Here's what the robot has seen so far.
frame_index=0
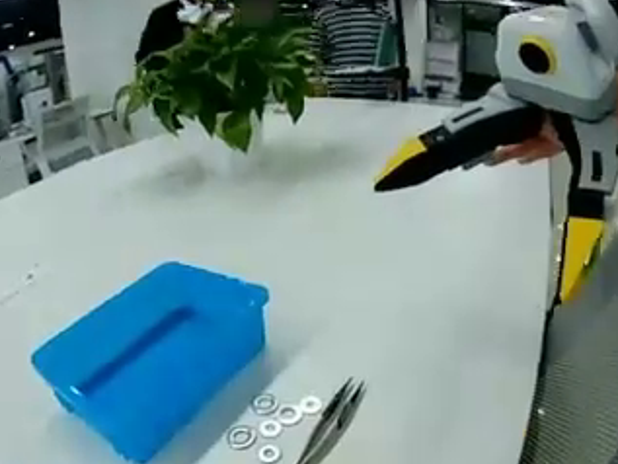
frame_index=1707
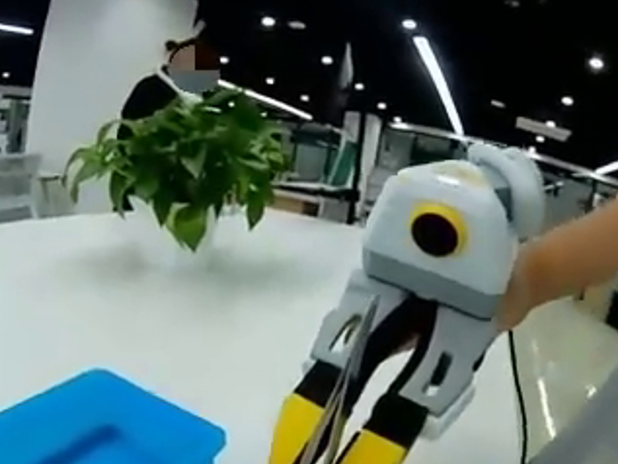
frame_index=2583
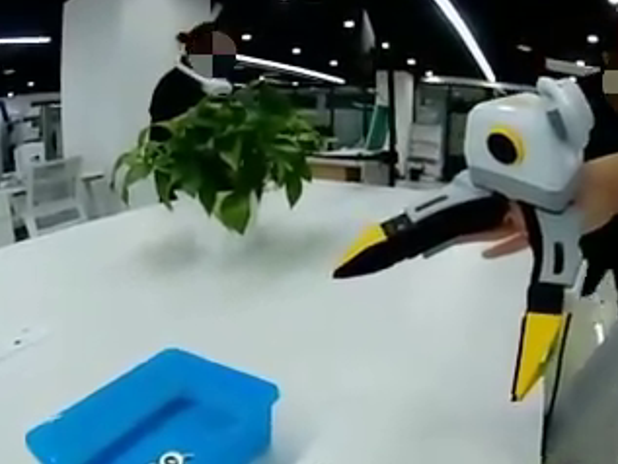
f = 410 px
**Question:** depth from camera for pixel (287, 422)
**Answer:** 33.1 cm

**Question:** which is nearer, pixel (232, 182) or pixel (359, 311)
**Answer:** pixel (359, 311)

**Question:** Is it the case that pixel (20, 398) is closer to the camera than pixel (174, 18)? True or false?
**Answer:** true

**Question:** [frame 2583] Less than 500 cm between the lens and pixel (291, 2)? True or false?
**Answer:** true

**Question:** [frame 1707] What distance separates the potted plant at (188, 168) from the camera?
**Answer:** 58.2 cm

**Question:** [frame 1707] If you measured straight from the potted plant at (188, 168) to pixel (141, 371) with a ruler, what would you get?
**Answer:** 31.6 cm

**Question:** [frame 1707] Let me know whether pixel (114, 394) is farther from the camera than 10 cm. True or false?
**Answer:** true

